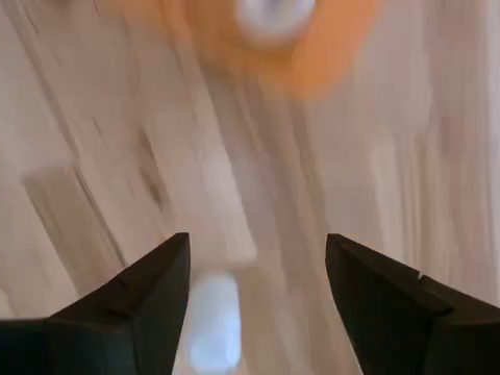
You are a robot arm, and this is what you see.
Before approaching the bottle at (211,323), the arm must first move 2.4 centimeters to the left and 12.3 centimeters down.
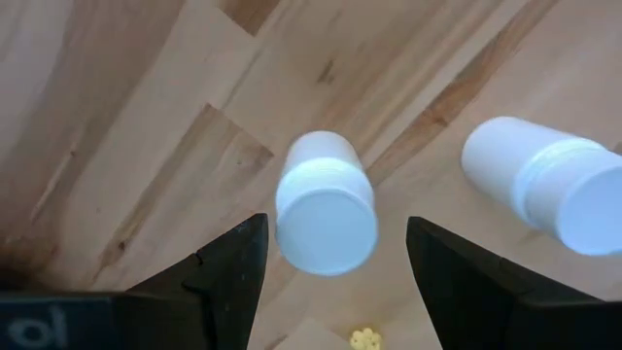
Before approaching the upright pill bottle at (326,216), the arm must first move 0.6 centimeters to the left and 1.1 centimeters up.
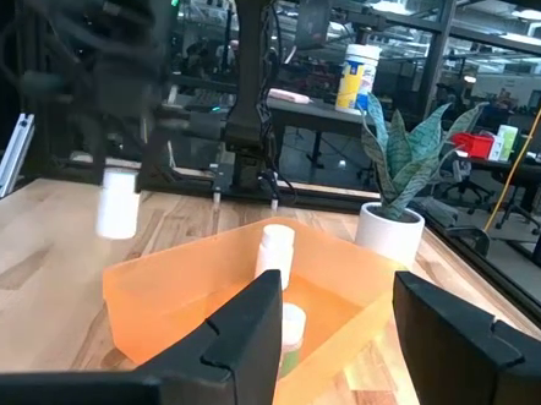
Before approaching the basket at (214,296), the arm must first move 10.8 centimeters to the left and 17.6 centimeters down.
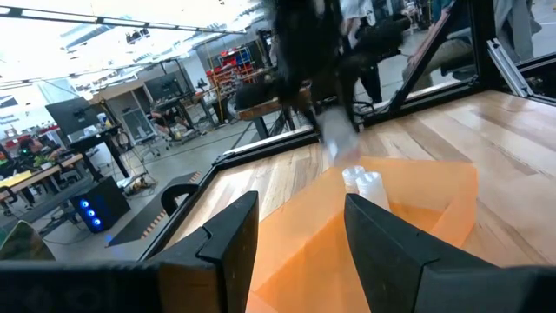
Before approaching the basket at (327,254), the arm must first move 5.1 centimeters to the right and 18.7 centimeters down.
